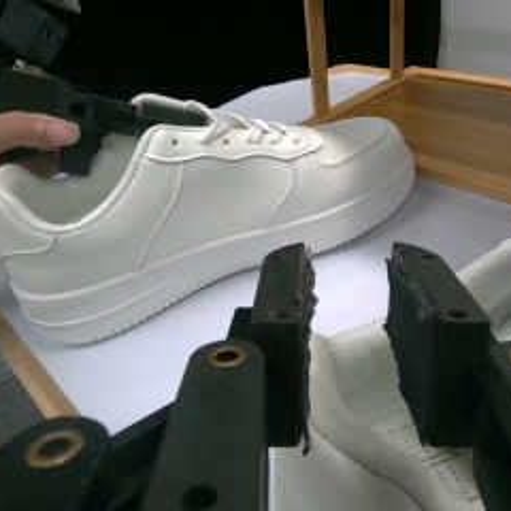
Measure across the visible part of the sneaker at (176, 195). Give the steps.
Physical span ≈ 24.9 cm
Endpoints: (5, 264), (373, 117)
Apparent span = sqrt((373 - 5)^2 + (264 - 117)^2) = 396 px
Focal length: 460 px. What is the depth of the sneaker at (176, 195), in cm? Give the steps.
Depth = focal length * physical span / apparent span = 460 * 24.9 / 396 = 28.9 cm
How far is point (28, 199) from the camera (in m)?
0.256
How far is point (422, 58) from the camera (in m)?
1.836
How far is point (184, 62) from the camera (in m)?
1.249
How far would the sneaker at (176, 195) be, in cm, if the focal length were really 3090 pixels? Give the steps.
Depth = focal length * physical span / apparent span = 3090 * 24.9 / 396 = 194.3 cm
